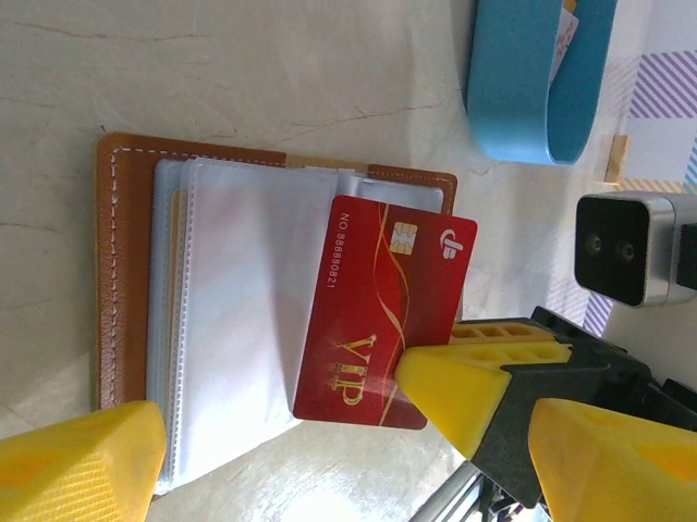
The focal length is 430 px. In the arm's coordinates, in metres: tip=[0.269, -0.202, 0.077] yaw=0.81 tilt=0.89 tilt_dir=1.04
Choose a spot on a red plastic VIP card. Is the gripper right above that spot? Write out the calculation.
Red plastic VIP card: at (381, 315)
Spot straight below the gripper: (215, 357)
Gap right in the picture ≈ 0.059 m
Gap up in the picture ≈ -0.002 m
Picture right, in the arm's axes = (cos(yaw), sin(yaw)) = (cos(0.81), sin(0.81)) = (0.689, 0.724)
Picture up, in the arm's axes = (-sin(yaw), cos(yaw)) = (-0.724, 0.689)
Move = gap right * picture right + gap up * picture up = 0.059 * (0.689, 0.724) + (-0.002) * (-0.724, 0.689) = (0.042, 0.041) m
New position = tip + move = (0.269, -0.202) + (0.042, 0.041) = (0.311, -0.161) m
Distance to move = sqrt(0.042^2 + 0.041^2) = 0.059 m
Lined up (within 0.02 m)? 0.059 >= 0.02, so no
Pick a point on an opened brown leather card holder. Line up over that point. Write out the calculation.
Opened brown leather card holder: at (120, 273)
Spot straight below the gripper: (215, 357)
Gap right in the picture ≈ -0.021 m
Gap up in the picture ≈ 0.030 m
Picture right, in the arm's axes = (cos(yaw), sin(yaw)) = (cos(0.81), sin(0.81)) = (0.689, 0.724)
Picture up, in the arm's axes = (-sin(yaw), cos(yaw)) = (-0.724, 0.689)
Move = gap right * picture right + gap up * picture up = -0.021 * (0.689, 0.724) + 0.030 * (-0.724, 0.689) = (-0.036, 0.005) m
New position = tip + move = (0.269, -0.202) + (-0.036, 0.005) = (0.233, -0.197) m
Distance to move = sqrt((-0.036)^2 + 0.005^2) = 0.036 m
Lined up already (within 0.02 m)? 0.036 >= 0.02, so no
